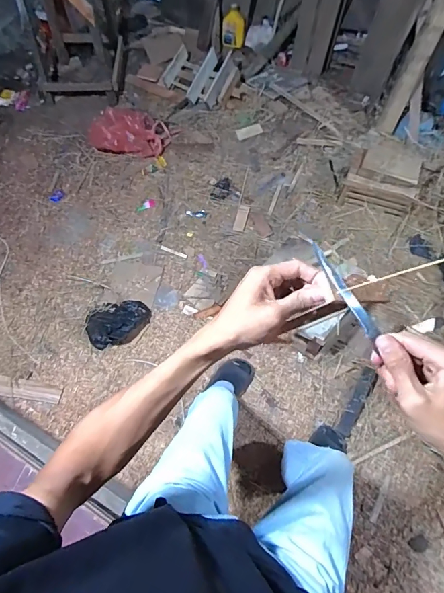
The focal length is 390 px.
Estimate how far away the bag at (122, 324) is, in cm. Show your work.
Opposite edges: (85, 331), (151, 313)
Real span ≈ 24.9 cm
Apparent span = √((151 - 85)² + (331 - 313)²) = 68 px
Distance = focal length × real span / apparent span = 390 × 24.9 / 68 = 142.8 cm
